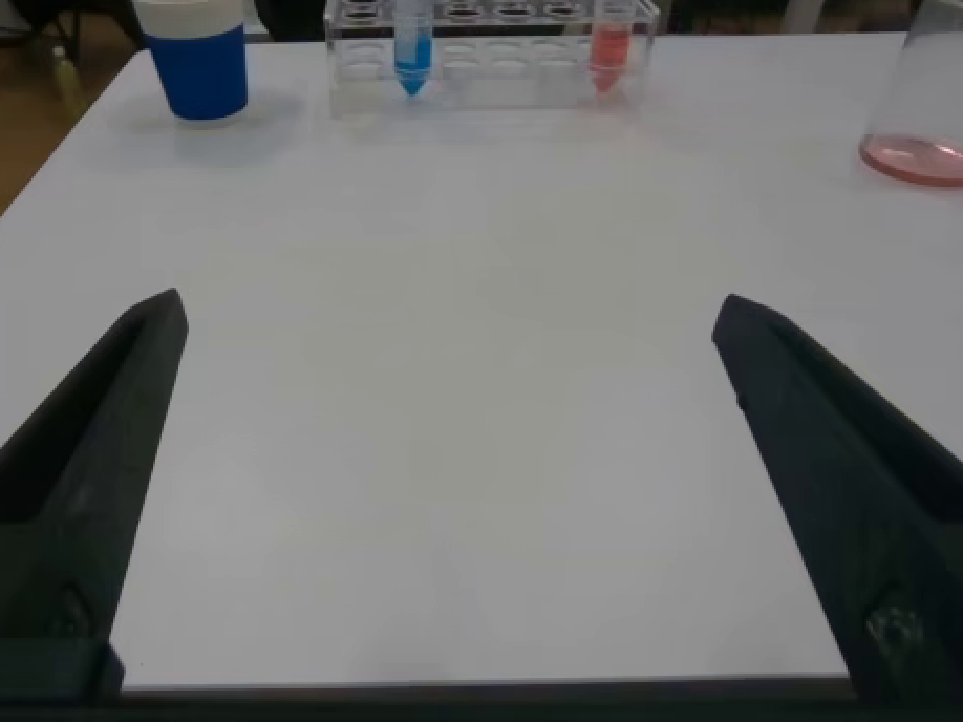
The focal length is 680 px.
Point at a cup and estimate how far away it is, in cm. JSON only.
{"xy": [187, 5], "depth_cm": 43.8}
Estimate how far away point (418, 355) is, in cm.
32.1
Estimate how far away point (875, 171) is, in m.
0.443
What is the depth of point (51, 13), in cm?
255.6
